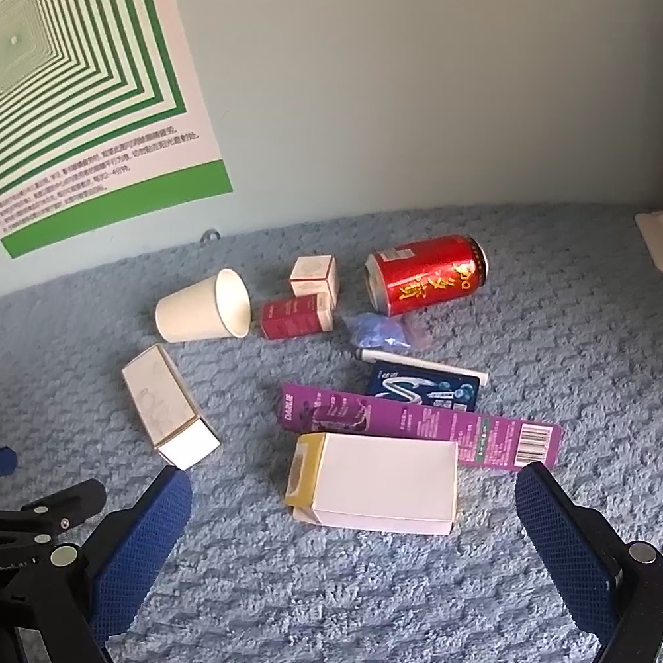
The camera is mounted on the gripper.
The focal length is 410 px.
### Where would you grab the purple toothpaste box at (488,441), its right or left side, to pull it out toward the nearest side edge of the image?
Right

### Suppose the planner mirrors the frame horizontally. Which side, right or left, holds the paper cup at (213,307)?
Right

